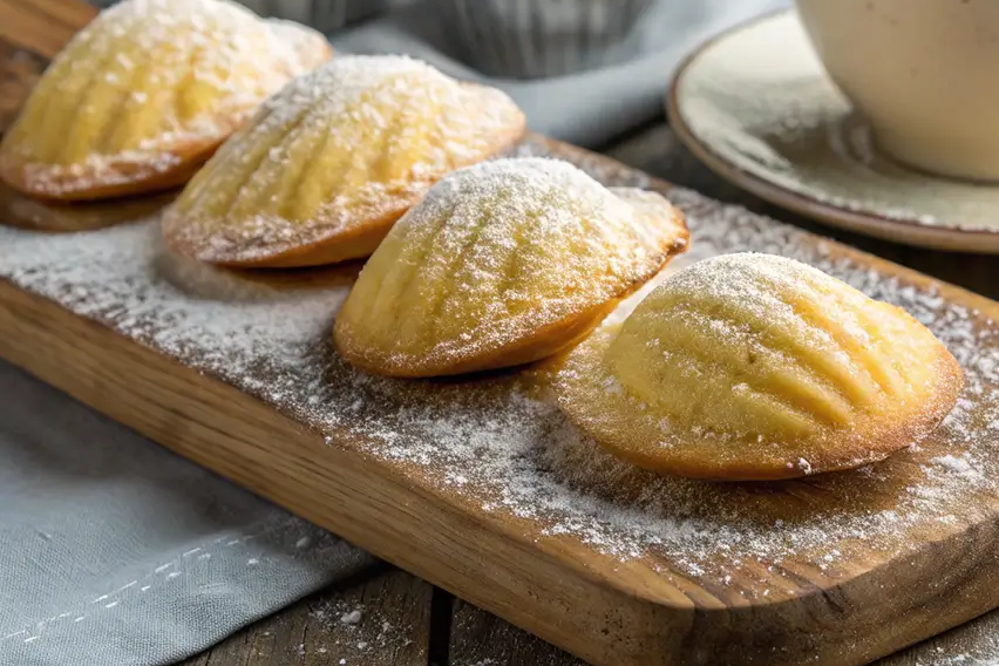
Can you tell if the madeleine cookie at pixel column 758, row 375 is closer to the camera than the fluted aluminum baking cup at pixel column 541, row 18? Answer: yep
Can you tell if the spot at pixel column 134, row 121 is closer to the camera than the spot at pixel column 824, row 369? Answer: nope
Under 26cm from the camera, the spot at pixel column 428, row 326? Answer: nope
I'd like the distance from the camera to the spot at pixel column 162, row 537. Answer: 46.3cm
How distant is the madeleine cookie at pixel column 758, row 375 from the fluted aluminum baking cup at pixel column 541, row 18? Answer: 21.4cm
